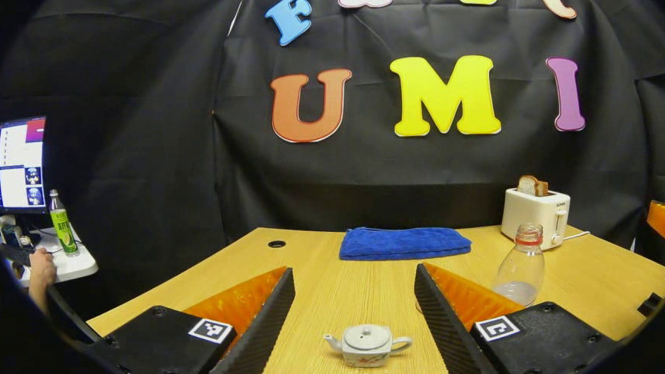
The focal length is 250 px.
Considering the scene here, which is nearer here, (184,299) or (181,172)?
(184,299)

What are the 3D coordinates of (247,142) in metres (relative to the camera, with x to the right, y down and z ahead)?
(-0.311, -0.176, 0.838)

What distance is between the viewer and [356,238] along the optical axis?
622 millimetres

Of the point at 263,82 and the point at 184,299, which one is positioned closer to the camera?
the point at 184,299

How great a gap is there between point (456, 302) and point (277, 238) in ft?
2.207

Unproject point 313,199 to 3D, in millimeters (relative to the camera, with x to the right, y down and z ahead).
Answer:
(-62, 45, 790)

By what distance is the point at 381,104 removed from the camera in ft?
2.293

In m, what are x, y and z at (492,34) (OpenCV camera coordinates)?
(0.536, -0.586, 0.547)

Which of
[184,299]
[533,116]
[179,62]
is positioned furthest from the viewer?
[179,62]

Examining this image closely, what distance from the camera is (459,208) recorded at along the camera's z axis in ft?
2.178

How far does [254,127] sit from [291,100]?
17.3 cm

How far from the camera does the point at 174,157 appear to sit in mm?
736

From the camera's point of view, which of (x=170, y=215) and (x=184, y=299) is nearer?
(x=184, y=299)

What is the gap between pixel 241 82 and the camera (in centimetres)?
84.5

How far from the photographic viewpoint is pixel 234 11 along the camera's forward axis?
2.793 ft

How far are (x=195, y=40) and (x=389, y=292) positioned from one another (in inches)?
46.25

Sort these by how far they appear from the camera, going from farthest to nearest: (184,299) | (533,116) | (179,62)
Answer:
(179,62), (533,116), (184,299)

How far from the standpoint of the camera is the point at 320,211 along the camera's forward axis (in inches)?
31.15

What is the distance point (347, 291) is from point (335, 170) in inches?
17.10

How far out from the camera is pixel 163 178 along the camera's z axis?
0.703m

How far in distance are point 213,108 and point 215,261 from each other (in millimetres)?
667

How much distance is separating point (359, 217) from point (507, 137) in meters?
0.538

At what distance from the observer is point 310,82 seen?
0.777 meters
